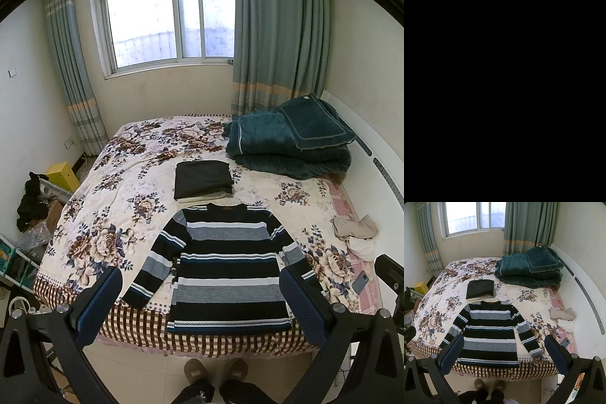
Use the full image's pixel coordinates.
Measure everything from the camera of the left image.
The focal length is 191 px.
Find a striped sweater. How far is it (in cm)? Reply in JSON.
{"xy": [229, 274], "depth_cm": 65.1}
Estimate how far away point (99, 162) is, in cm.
116.1
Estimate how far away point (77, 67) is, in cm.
109.7
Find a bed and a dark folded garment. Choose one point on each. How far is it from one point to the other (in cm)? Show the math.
Bed: at (124, 174), depth ≈ 103.9 cm
Dark folded garment: at (203, 180), depth ≈ 89.4 cm
Difference in the image plane ≈ 46.2 cm
Depth difference = 103.9 - 89.4 = 14.5 cm
Distance = √(difference in the image plane² + depth difference²) = √(46.2² + 14.5²) = 48.4 cm
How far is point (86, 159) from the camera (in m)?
1.88
